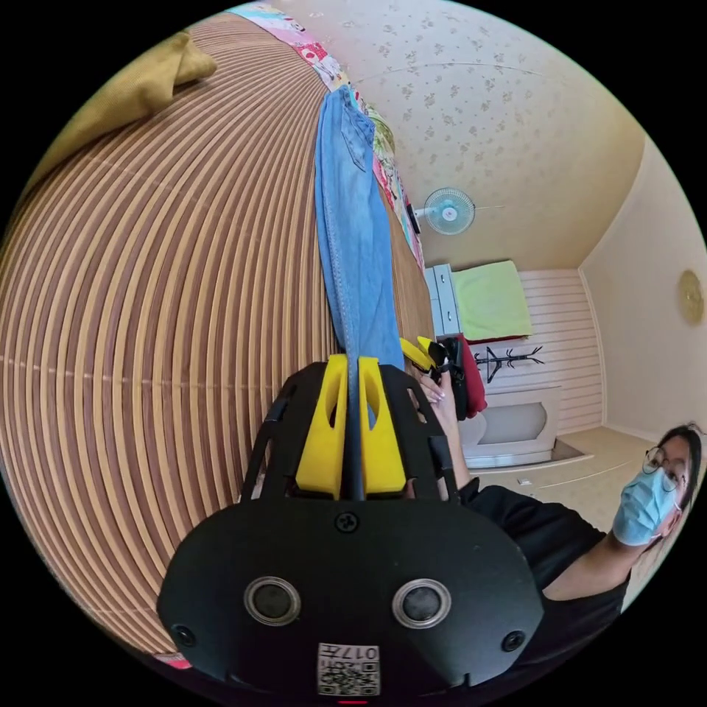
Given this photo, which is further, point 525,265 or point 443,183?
point 525,265

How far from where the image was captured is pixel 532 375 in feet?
6.926

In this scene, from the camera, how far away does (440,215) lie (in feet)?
3.854

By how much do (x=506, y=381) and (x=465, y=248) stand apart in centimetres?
168.3

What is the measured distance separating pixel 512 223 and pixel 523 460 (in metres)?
2.863

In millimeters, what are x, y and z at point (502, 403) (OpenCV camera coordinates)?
(1779, 520, 2163)

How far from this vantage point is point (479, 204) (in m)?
1.280

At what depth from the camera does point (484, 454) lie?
7.507ft

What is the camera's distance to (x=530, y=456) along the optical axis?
205.2 centimetres

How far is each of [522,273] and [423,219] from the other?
2.043 meters

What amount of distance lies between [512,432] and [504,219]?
2460mm

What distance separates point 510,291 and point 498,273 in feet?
0.854

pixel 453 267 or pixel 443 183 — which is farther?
pixel 453 267

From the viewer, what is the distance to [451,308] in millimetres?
2160

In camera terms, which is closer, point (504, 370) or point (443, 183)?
point (443, 183)

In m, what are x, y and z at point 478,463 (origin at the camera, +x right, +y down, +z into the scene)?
(1.621, 1.378, 2.324)

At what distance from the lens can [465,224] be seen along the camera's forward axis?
1181 millimetres

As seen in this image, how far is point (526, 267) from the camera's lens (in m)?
2.127

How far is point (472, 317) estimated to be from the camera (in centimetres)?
219.9

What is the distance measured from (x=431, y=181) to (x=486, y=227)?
2.741 ft

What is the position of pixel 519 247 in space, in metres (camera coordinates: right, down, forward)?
(1.876, -1.313, 1.749)
